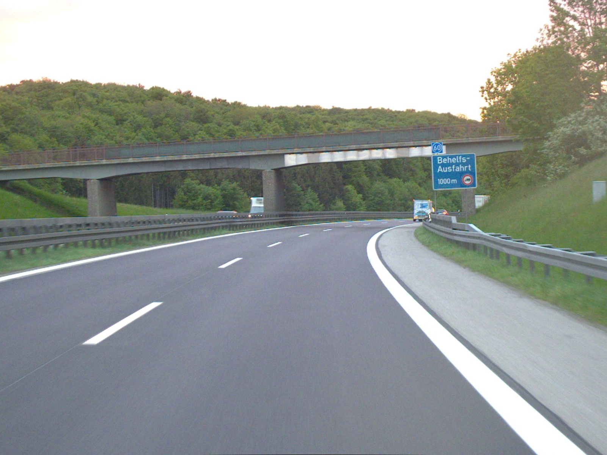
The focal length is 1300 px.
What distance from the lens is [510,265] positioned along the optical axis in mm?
29676

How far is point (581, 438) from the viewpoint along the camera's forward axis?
28.3ft

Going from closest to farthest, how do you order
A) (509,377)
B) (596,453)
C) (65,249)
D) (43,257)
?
(596,453)
(509,377)
(43,257)
(65,249)

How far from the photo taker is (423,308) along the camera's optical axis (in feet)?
62.9

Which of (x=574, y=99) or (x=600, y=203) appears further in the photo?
(x=574, y=99)

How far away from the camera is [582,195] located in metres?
51.1

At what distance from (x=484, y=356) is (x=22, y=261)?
1924cm

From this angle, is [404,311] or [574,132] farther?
[574,132]

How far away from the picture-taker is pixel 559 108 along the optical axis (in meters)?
77.1

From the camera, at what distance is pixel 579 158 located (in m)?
71.7

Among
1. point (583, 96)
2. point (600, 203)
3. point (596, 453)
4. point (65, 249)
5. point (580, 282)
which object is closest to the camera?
point (596, 453)

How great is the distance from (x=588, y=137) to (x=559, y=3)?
8.28 meters

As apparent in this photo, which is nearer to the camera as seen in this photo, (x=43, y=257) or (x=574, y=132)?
(x=43, y=257)

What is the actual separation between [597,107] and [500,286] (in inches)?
1879

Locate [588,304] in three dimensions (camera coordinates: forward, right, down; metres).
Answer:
(18.37, 4.04, 1.08)

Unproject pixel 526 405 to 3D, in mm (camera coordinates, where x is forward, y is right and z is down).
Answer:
(10039, 1717, 1364)

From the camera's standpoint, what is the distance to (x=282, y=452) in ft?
26.6

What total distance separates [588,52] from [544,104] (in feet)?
26.2

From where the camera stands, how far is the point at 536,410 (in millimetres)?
9788

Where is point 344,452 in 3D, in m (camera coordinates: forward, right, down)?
(8.08, 0.26, 1.39)

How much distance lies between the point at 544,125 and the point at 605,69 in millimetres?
7534

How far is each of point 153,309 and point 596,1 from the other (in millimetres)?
56657

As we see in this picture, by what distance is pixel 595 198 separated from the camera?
46704 millimetres
